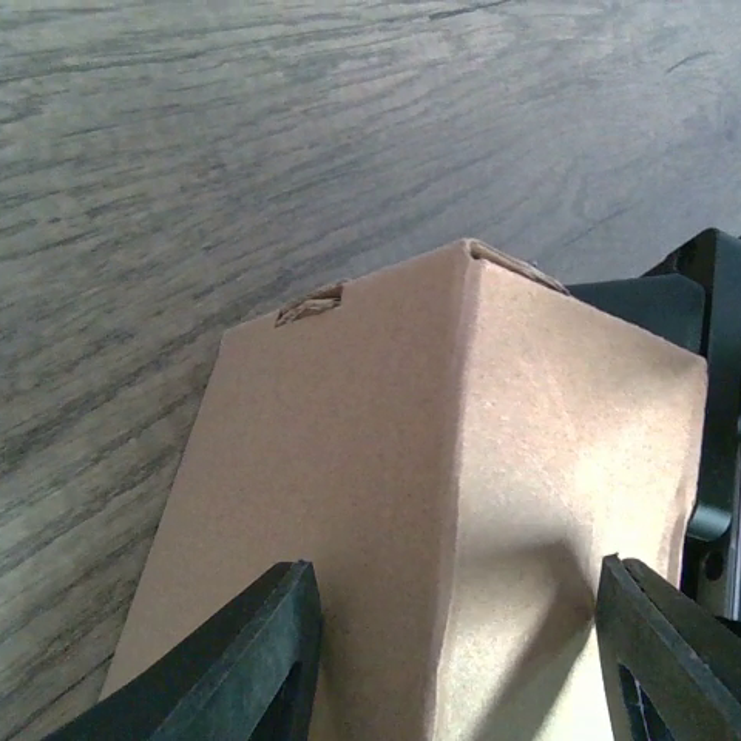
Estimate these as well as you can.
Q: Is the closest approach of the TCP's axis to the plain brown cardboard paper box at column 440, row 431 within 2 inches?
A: yes
